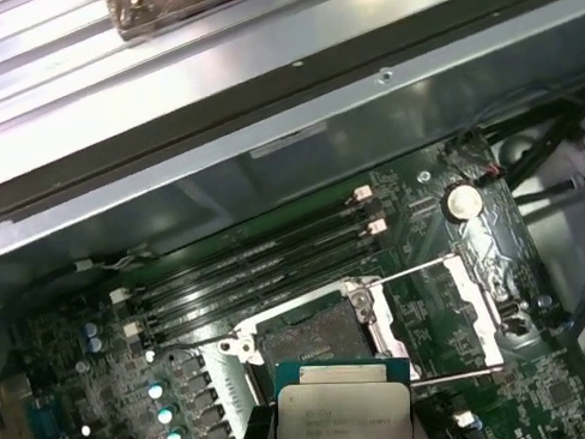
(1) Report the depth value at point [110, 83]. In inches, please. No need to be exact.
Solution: Roughly 13 inches from the viewpoint.
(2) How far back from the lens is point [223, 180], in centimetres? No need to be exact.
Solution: Maybe 19 centimetres.
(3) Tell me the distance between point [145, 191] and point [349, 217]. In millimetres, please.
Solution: About 158 millimetres, straight-line.
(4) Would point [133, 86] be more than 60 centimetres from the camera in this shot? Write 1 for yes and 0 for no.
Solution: 0
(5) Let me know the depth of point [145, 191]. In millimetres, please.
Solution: It's 135 millimetres away.
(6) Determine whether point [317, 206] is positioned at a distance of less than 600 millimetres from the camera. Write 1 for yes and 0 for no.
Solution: 1
